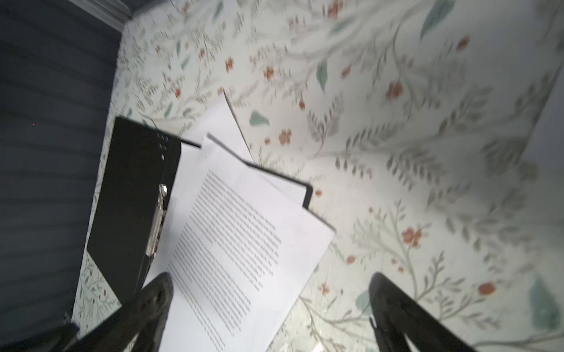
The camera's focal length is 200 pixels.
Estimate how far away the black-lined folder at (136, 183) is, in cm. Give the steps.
Actual span: about 31.2 cm
Edges: (101, 272), (157, 130)
Apparent span = sqrt((157 - 101)^2 + (272 - 130)^2) = 153 px
Distance = focal length * actual span / apparent span = 200 * 31.2 / 153 = 40.8 cm
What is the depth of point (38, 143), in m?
0.434
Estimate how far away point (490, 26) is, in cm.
14.2
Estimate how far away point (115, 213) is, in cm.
40.7
